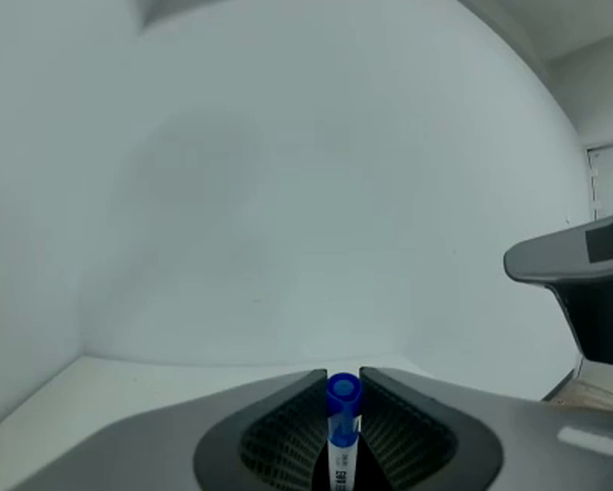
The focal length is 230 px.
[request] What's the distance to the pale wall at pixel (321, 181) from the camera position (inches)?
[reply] 21
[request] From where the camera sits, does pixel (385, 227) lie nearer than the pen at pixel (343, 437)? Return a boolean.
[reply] False
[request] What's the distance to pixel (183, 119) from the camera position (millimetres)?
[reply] 474
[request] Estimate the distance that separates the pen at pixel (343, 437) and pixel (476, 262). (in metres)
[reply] 0.80
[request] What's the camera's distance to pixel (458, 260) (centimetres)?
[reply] 64
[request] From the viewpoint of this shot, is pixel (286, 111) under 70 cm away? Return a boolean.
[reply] True
